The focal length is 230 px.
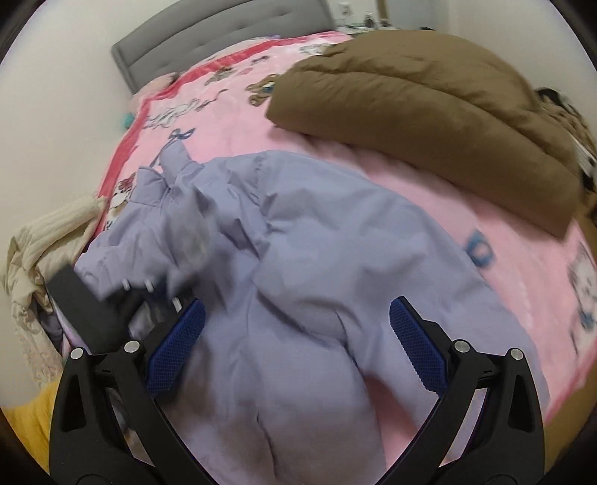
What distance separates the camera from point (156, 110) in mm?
895

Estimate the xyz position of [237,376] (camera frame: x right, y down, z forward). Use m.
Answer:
(-0.063, 0.148, 0.203)

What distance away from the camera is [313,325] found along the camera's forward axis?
20.2cm

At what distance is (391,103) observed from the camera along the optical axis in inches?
9.52

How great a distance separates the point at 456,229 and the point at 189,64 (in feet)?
5.708

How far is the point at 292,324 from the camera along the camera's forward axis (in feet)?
0.742

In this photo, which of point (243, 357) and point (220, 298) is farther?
point (220, 298)

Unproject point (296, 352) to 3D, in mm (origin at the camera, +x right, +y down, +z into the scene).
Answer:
(-1, 113, 202)

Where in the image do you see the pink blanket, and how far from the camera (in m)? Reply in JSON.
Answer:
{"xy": [429, 179], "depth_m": 0.294}

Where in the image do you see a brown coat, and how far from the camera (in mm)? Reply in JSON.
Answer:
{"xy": [429, 97], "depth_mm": 210}

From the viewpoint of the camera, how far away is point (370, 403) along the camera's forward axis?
16.2 cm

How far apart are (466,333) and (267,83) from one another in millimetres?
779

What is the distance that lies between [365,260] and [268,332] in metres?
0.125

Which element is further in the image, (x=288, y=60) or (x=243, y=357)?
(x=288, y=60)

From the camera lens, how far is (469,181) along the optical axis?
9.46 inches

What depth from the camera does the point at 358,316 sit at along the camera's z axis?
0.604ft

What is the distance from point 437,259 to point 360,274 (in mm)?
80

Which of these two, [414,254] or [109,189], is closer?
[414,254]

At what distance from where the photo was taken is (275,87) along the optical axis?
386mm
